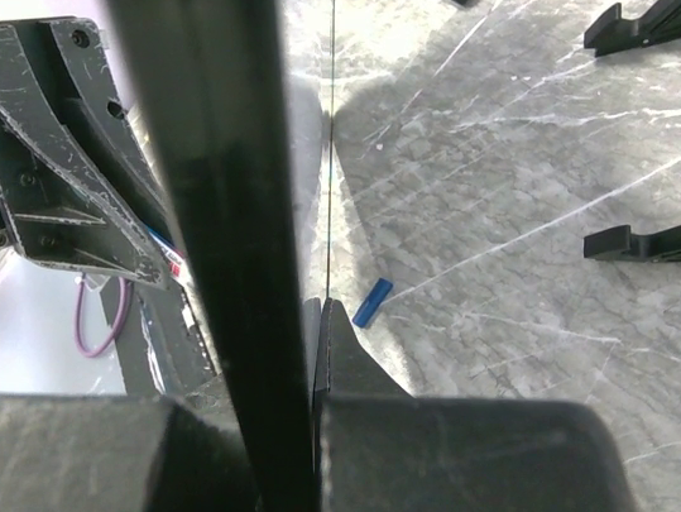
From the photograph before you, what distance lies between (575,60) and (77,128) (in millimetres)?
323

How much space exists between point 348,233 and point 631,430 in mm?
246

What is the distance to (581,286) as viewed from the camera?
0.297 meters

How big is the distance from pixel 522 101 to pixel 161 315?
420 millimetres

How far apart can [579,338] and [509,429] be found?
0.287 meters

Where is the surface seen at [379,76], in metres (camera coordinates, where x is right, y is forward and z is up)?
(0.037, 0.467, 0.170)

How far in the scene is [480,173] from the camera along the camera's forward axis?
1.199 feet

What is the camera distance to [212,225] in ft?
0.181

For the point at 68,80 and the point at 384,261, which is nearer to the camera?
the point at 68,80

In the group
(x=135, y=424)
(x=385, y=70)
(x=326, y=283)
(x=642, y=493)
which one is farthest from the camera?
(x=385, y=70)

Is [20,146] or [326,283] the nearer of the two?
[20,146]

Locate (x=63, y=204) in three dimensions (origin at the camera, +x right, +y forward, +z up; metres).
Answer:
(-0.122, 0.216, 0.023)

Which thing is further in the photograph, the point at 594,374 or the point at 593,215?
the point at 593,215

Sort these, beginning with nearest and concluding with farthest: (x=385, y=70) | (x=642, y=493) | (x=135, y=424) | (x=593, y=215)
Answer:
(x=135, y=424) → (x=642, y=493) → (x=593, y=215) → (x=385, y=70)

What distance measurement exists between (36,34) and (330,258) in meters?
0.270

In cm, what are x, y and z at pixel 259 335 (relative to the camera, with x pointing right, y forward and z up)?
(-1.0, 6.4, -1.0)

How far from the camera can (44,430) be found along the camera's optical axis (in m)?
0.034

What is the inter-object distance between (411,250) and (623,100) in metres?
0.172

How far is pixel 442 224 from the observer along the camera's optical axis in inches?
14.57

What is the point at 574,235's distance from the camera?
31.0cm

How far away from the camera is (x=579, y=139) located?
32.8cm

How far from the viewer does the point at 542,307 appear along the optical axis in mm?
307

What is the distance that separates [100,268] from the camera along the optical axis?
0.216m
